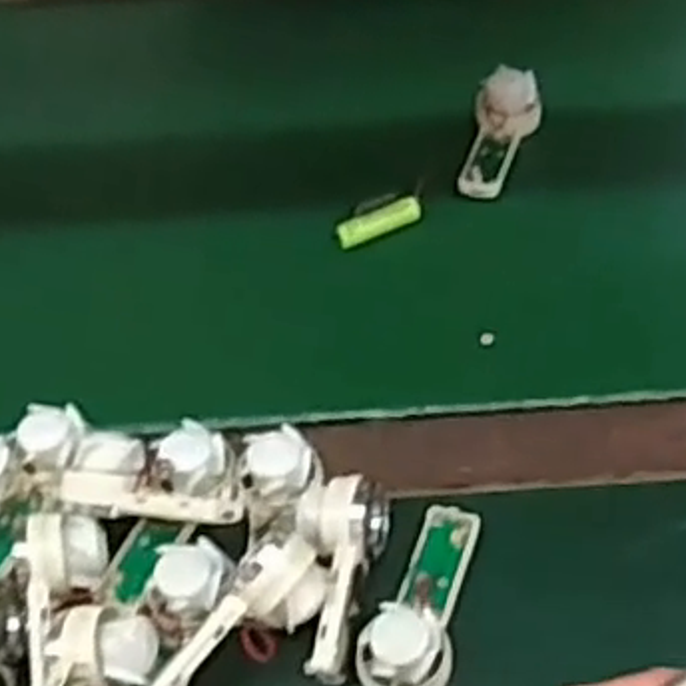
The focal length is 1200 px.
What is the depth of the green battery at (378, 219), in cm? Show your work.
Edges: (336, 239), (420, 201)
Actual size ≈ 5.3 cm
Size in the image = √((420 - 336)² + (239 - 201)²) = 92 px
Depth = focal length × actual size / size in the image = 1200 × 5.3 / 92 = 69.1 cm
